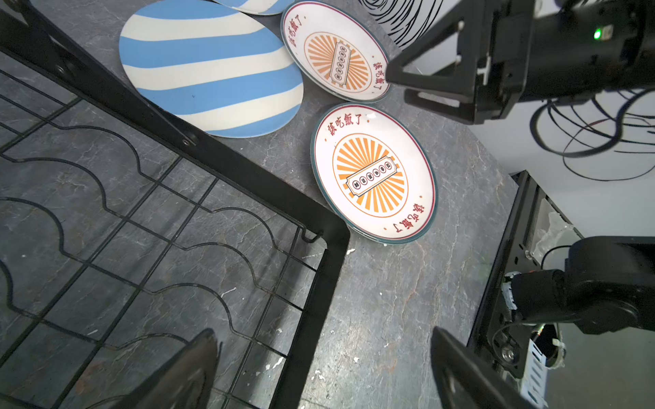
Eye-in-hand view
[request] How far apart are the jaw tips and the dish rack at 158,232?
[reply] 18.0 cm
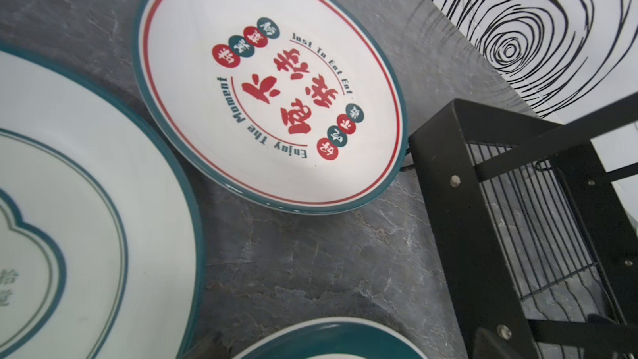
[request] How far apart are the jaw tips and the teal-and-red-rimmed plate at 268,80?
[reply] 18.4 cm
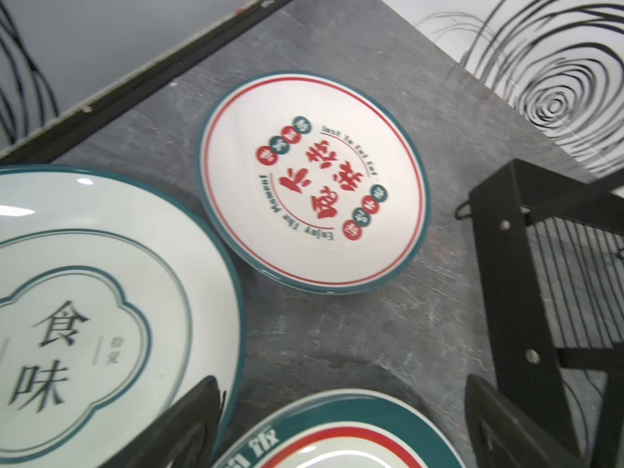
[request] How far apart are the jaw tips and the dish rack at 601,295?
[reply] 38.8 cm
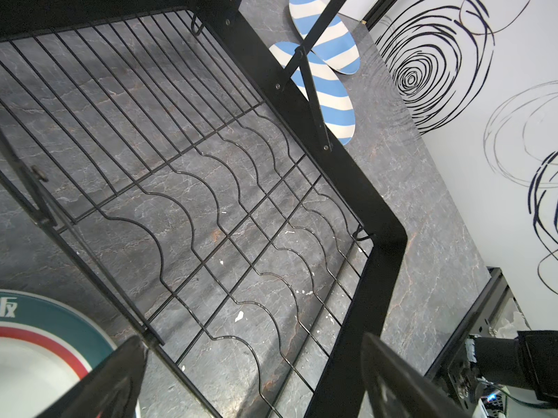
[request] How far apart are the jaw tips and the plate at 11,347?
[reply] 17.2 cm
